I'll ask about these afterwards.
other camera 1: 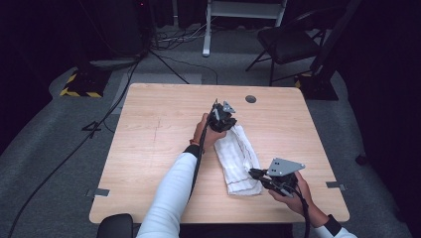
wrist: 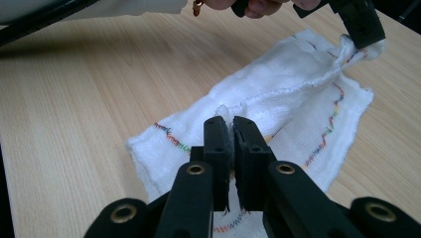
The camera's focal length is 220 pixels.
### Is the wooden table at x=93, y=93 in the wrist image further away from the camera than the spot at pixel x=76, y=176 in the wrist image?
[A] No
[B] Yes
B

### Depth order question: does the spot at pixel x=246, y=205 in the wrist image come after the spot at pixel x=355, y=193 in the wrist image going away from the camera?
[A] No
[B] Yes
A

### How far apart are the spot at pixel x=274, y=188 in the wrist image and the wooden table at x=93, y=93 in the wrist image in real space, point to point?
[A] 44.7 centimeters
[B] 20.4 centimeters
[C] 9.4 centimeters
B

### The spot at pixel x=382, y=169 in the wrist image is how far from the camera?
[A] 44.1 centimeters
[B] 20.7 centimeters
B

